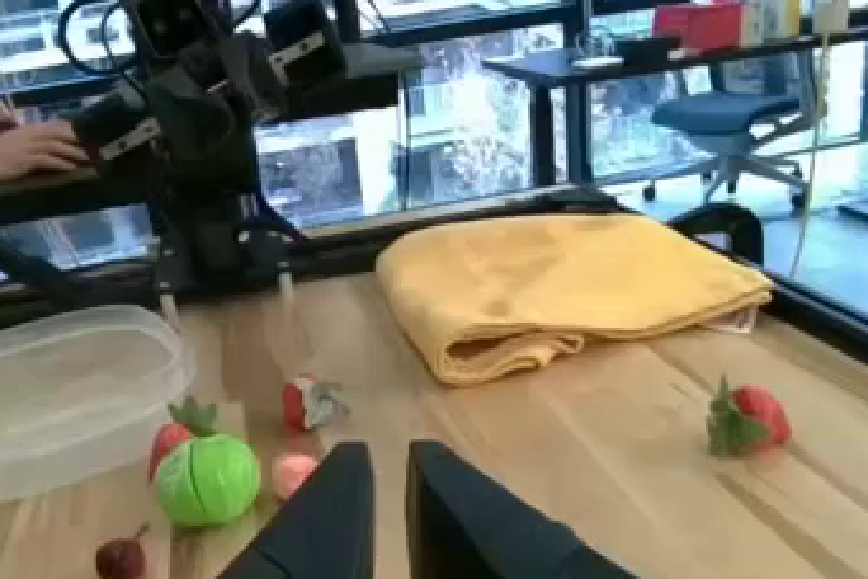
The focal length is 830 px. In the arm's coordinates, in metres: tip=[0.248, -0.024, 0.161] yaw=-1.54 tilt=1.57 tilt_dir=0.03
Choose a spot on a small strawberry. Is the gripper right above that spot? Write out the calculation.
Small strawberry: at (749, 425)
Where the gripper would land: below the picture
Offset right in the picture ≈ 0.184 m
Offset up in the picture ≈ 0.267 m
Picture right, in the arm's axes = (cos(yaw), sin(yaw)) = (cos(-1.54), sin(-1.54)) = (0.031, -1.000)
Picture up, in the arm's axes = (-sin(yaw), cos(yaw)) = (1.000, 0.031)
Move = offset right × picture right + offset up × picture up = 0.184 × (0.031, -1.000) + 0.267 × (1.000, 0.031) = (0.273, -0.176) m
Target = tip + move = (0.248, -0.024) + (0.273, -0.176) = (0.521, -0.200) m
Length of the move = √(0.273² + (-0.176)²) = 0.325 m
Lined up (within 0.02 m)? 0.325 ≥ 0.02, so no
